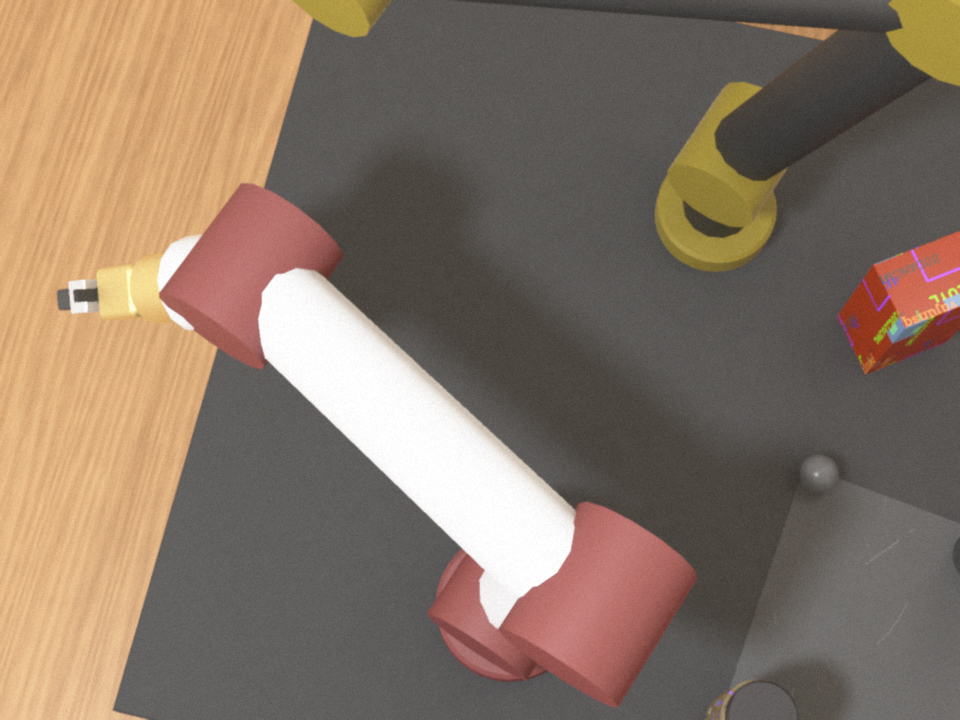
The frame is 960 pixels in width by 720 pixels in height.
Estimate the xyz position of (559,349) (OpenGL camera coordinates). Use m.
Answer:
(0.081, 0.011, -1.630)

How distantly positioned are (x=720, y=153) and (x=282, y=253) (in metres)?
0.427

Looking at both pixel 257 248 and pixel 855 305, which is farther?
pixel 855 305

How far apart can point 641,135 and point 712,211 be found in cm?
20.1

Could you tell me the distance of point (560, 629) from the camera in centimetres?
117.0

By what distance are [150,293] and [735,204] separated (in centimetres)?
54.0

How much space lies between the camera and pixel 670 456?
159.9 cm

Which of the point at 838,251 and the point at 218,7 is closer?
the point at 838,251

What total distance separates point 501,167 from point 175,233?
934mm

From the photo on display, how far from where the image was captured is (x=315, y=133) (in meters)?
1.698

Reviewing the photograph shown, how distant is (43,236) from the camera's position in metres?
2.478

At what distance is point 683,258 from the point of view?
64.66 inches

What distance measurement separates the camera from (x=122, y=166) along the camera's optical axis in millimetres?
2511

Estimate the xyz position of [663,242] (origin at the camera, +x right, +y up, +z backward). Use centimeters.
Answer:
(19.0, 12.2, -165.7)

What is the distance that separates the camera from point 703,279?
1652 mm

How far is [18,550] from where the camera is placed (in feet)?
7.674

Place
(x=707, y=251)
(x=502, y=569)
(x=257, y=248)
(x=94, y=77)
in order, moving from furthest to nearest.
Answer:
(x=94, y=77) > (x=707, y=251) > (x=257, y=248) > (x=502, y=569)

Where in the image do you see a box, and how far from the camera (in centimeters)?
(905, 304), 147.9 centimeters
